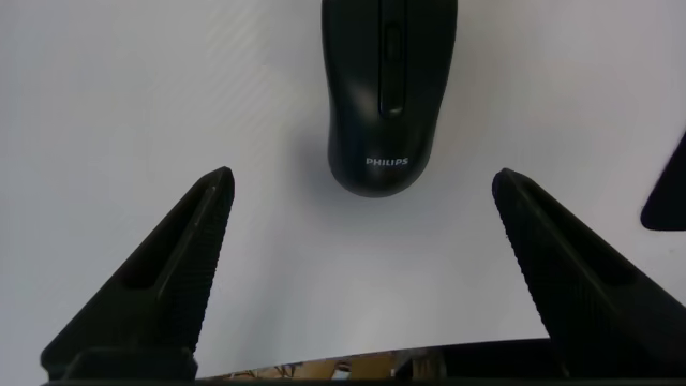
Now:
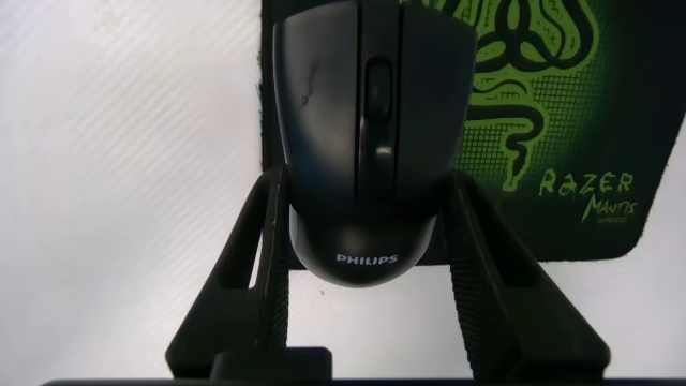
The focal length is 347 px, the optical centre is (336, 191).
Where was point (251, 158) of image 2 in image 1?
[676, 128]
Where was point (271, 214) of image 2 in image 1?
on the gripper
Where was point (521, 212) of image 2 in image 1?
out of view
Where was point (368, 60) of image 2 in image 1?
moved
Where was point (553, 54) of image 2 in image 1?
out of view
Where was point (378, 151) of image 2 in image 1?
moved
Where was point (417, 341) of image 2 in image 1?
out of view
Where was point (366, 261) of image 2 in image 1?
moved
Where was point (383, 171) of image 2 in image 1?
moved
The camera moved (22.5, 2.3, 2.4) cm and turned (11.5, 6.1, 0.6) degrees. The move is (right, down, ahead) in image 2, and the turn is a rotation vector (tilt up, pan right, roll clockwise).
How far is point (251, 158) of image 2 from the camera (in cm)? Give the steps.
In image 1: (676, 128)
Lens distortion: small
Corrected for the turn = (676, 128) rotated by (-11.5, -6.1, -0.6) degrees = (606, 198)
Shift in x = 606 - 251 = 355 px
Pixels from centre = 606 - 336 = 270 px
Depth = (focal length * move right - pixels from centre * move ahead) / shift = (347 * 22.5 - 270 * 2.4) / 355 = (7807.5 - 648) / 355 = 7159.5 / 355 = 20.2 cm
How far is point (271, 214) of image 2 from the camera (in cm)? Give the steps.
In image 1: it moves with the camera, so can't triangulate
Estimated depth ≈ 9.6 cm
